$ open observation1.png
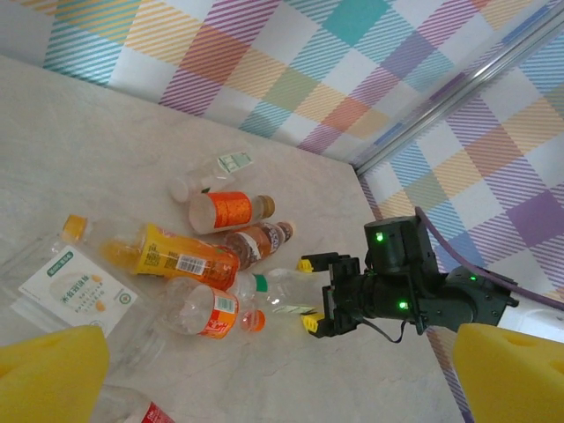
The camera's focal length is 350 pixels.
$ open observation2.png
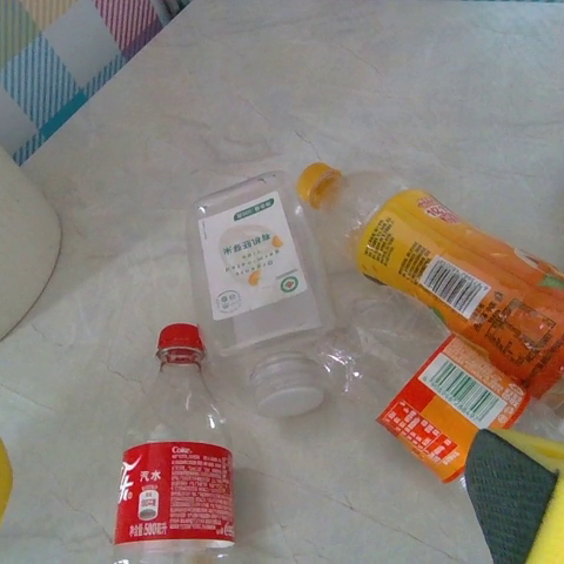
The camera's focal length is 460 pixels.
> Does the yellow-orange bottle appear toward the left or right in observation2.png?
right
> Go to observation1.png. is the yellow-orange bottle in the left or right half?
left
